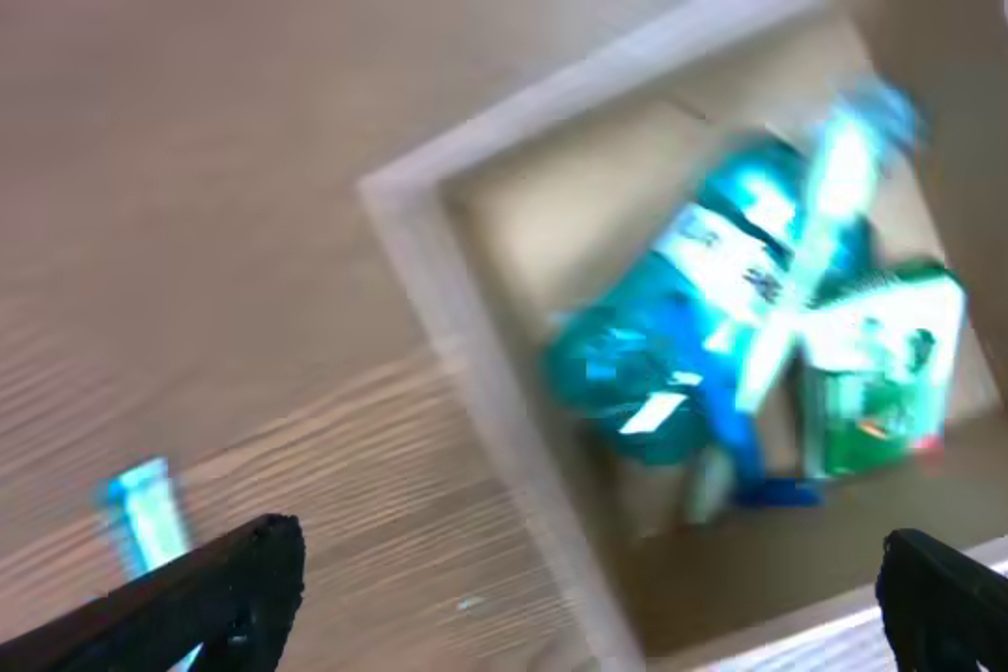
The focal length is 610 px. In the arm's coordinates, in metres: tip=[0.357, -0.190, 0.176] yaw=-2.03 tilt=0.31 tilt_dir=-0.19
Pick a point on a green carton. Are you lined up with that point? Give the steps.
Green carton: at (885, 374)
Going straight down, the gripper lands at: (618, 361)
Error right in the picture ≈ 0.101 m
Error up in the picture ≈ 0.000 m
Picture right, in the arm's axes = (cos(yaw), sin(yaw)) = (cos(-2.03), sin(-2.03)) = (-0.443, -0.896)
Picture up, in the arm's axes = (-sin(yaw), cos(yaw)) = (0.896, -0.443)
Move = error right × picture right + error up × picture up = 0.101 × (-0.443, -0.896) + 0.000 × (0.896, -0.443) = (-0.045, -0.090) m
New position = tip + move = (0.357, -0.190) + (-0.045, -0.090) = (0.312, -0.280) m
Length of the move = √((-0.045)² + (-0.090)²) = 0.101 m
Lined up (within 0.02 m)? 0.101 ≥ 0.02, so no
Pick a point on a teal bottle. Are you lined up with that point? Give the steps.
Teal bottle: at (672, 325)
Going straight down, the gripper lands at: (618, 361)
Error right in the picture ≈ 0.022 m
Error up in the picture ≈ 0.015 m
Picture right, in the arm's axes = (cos(yaw), sin(yaw)) = (cos(-2.03), sin(-2.03)) = (-0.443, -0.896)
Picture up, in the arm's axes = (-sin(yaw), cos(yaw)) = (0.896, -0.443)
Move = error right × picture right + error up × picture up = 0.022 × (-0.443, -0.896) + 0.015 × (0.896, -0.443) = (0.004, -0.026) m
New position = tip + move = (0.357, -0.190) + (0.004, -0.026) = (0.361, -0.216) m
Length of the move = √(0.004² + (-0.026)²) = 0.026 m
Lined up (within 0.02 m)? 0.026 ≥ 0.02, so no
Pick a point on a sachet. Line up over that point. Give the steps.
Sachet: at (142, 516)
Going straight down, the gripper lands at: (618, 361)
Error right in the picture ≈ -0.254 m
Error up in the picture ≈ -0.099 m
Picture right, in the arm's axes = (cos(yaw), sin(yaw)) = (cos(-2.03), sin(-2.03)) = (-0.443, -0.896)
Picture up, in the arm's axes = (-sin(yaw), cos(yaw)) = (0.896, -0.443)
Move = error right × picture right + error up × picture up = -0.254 × (-0.443, -0.896) + (-0.099) × (0.896, -0.443) = (0.024, 0.271) m
New position = tip + move = (0.357, -0.190) + (0.024, 0.271) = (0.381, 0.081) m
Length of the move = √(0.024² + 0.271²) = 0.272 m
Lined up before the move (within 0.02 m)? 0.272 ≥ 0.02, so no
